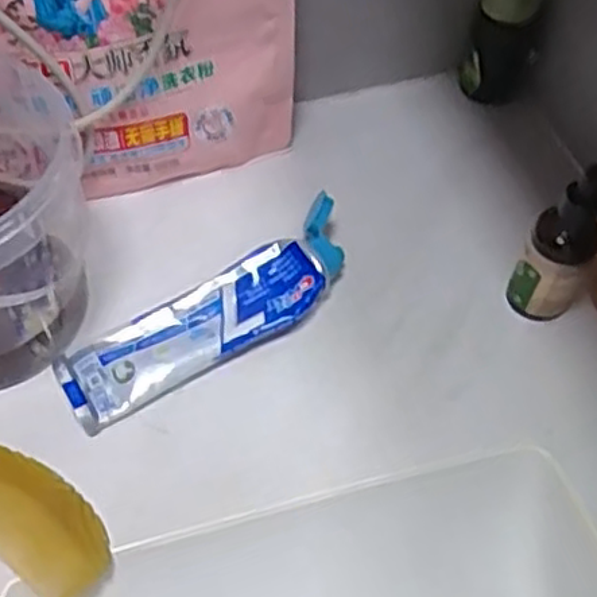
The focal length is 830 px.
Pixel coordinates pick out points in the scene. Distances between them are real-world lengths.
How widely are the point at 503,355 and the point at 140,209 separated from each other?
0.858 ft

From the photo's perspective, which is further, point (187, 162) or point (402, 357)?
point (187, 162)

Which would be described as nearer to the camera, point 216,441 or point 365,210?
point 216,441

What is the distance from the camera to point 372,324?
530 millimetres

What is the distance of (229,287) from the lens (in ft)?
1.681

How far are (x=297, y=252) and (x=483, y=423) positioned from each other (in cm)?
15.0

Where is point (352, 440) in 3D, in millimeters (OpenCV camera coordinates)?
(30, 81, 480)

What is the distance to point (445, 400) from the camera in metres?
0.502

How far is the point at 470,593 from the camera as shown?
49.1 cm

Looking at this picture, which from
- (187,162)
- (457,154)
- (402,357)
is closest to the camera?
(402,357)

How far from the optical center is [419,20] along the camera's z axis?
61.8cm

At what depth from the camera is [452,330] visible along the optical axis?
0.536 meters

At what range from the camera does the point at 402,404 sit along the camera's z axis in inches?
19.58

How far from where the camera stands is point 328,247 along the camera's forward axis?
0.537m

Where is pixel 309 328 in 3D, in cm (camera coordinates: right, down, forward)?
(0.6, 1.9, 52.1)

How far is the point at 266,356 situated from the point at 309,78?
23.9 cm

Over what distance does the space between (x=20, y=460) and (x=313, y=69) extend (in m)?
0.355

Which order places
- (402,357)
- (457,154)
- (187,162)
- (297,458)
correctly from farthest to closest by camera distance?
(457,154) → (187,162) → (402,357) → (297,458)

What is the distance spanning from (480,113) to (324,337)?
0.814 feet

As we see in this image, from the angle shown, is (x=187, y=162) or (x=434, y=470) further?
(x=187, y=162)

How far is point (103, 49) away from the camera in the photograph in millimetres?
491

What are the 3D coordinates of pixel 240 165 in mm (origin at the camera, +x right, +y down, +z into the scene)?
(-42, -95, 599)

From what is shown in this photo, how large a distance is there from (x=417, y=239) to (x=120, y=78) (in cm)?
22.6
